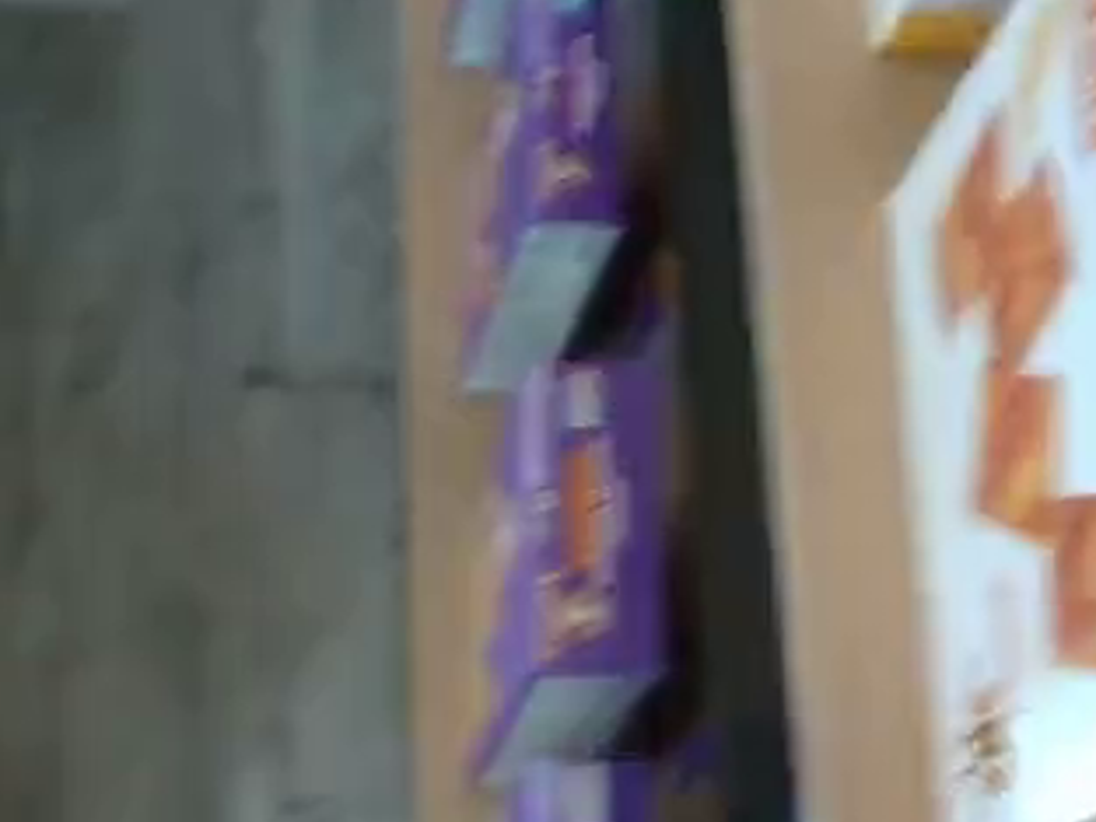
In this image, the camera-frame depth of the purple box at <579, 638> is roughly 0.847m.
